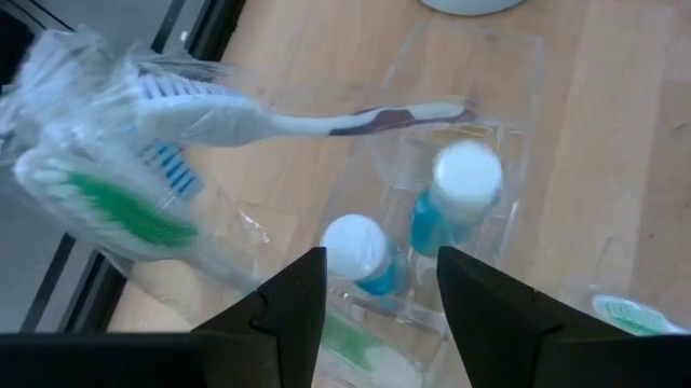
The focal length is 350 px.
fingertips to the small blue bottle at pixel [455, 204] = Right 2.5 cm, up 1.4 cm and forward 1.1 cm.
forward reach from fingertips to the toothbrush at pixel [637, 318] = 3.7 cm.
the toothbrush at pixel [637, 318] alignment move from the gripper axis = Right 12.5 cm and down 5.3 cm.
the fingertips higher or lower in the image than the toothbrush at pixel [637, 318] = Higher.
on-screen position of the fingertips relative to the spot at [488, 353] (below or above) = Above.
